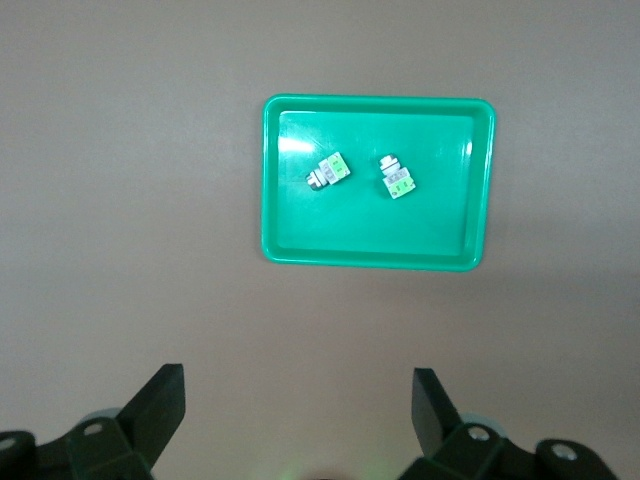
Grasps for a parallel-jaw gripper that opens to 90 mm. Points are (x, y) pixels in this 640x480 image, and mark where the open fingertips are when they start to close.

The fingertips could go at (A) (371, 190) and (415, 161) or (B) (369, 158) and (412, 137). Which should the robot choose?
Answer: A

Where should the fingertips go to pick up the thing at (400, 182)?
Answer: [[377, 184], [410, 166]]

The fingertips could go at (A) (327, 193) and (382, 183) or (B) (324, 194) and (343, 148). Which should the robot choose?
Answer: B

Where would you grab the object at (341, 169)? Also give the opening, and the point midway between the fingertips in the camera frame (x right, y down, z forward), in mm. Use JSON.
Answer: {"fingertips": [[317, 157], [336, 189]], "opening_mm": 57, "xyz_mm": [6, -108, 591]}

